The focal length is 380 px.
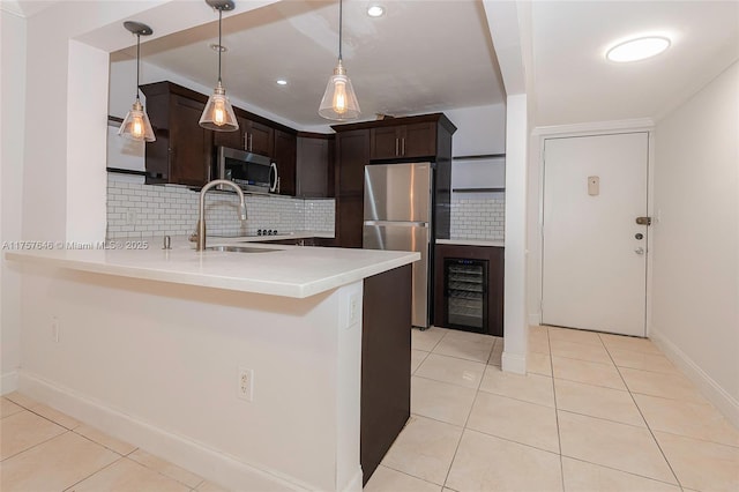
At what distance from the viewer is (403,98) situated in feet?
12.8

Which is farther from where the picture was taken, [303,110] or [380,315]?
[303,110]

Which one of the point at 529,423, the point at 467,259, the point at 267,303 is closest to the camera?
the point at 267,303

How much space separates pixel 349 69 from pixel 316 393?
276cm

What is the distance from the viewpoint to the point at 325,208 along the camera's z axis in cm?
523

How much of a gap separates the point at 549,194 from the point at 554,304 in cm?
118

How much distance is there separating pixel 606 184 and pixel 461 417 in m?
2.94

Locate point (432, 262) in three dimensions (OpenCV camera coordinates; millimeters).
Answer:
(658, 175, 3936)

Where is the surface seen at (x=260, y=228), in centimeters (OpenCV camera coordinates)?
(-134, -22, 463)

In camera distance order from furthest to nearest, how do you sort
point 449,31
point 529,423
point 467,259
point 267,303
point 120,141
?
1. point 467,259
2. point 120,141
3. point 449,31
4. point 529,423
5. point 267,303

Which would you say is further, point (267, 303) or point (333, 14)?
point (333, 14)

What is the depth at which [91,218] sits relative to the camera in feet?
7.35

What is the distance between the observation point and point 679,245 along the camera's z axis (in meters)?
2.98

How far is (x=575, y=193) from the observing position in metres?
3.89

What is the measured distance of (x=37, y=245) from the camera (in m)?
2.24

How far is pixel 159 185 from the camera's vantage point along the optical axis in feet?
11.2

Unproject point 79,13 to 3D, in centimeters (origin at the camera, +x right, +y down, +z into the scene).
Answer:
(-162, -130, 210)

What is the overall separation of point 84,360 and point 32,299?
0.64m

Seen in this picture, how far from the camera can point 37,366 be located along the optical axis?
2.23 meters

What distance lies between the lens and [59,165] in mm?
2148

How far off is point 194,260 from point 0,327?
1.64 metres

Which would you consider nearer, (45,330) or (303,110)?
(45,330)

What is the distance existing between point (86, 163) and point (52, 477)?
1616mm
